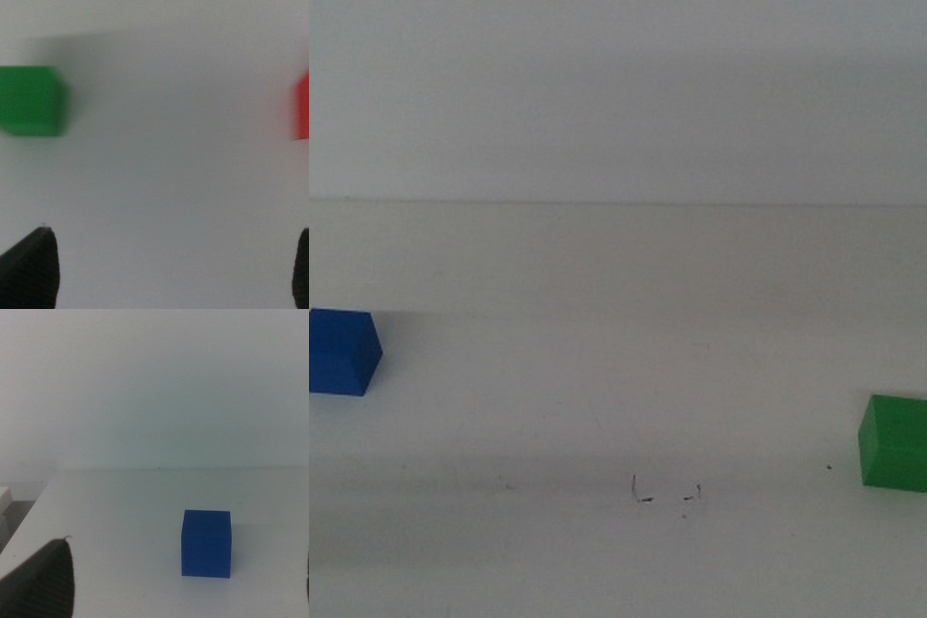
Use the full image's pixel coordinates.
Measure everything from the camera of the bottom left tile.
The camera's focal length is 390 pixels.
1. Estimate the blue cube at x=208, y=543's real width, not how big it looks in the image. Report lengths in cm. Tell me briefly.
The width of the blue cube at x=208, y=543 is 4.9 cm.
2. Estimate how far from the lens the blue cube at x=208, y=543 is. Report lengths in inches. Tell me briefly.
Relative to the camera, the blue cube at x=208, y=543 sits at a depth of 15.1 in.
